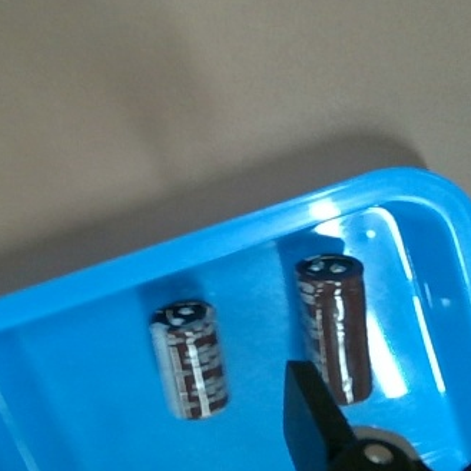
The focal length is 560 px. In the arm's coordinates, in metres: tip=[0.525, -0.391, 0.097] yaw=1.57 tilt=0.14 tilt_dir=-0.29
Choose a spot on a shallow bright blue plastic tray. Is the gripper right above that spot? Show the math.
Shallow bright blue plastic tray: at (70, 433)
Where the gripper would land: (138, 288)
Error right in the picture ≈ -0.040 m
Error up in the picture ≈ -0.093 m
Picture right, in the arm's axes = (cos(yaw), sin(yaw)) = (cos(1.57), sin(1.57)) = (0.001, 1.000)
Picture up, in the arm's axes = (-sin(yaw), cos(yaw)) = (-1.000, 0.001)
Move = error right × picture right + error up × picture up = -0.040 × (0.001, 1.000) + (-0.093) × (-1.000, 0.001) = (0.093, -0.040) m
New position = tip + move = (0.525, -0.391) + (0.093, -0.040) = (0.618, -0.431) m
Length of the move = √(0.093² + (-0.040)²) = 0.101 m
Lined up (within 0.02 m)? 0.101 ≥ 0.02, so no
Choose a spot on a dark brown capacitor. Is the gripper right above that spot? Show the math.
Dark brown capacitor: at (331, 285)
Where the gripper would land: (138, 288)
Error right in the picture ≈ 0.082 m
Error up in the picture ≈ 0.001 m
Picture right, in the arm's axes = (cos(yaw), sin(yaw)) = (cos(1.57), sin(1.57)) = (0.001, 1.000)
Picture up, in the arm's axes = (-sin(yaw), cos(yaw)) = (-1.000, 0.001)
Move = error right × picture right + error up × picture up = 0.082 × (0.001, 1.000) + 0.001 × (-1.000, 0.001) = (-0.001, 0.082) m
New position = tip + move = (0.525, -0.391) + (-0.001, 0.082) = (0.524, -0.309) m
Length of the move = √((-0.001)² + 0.082²) = 0.082 m
Lined up (within 0.02 m)? 0.082 ≥ 0.02, so no
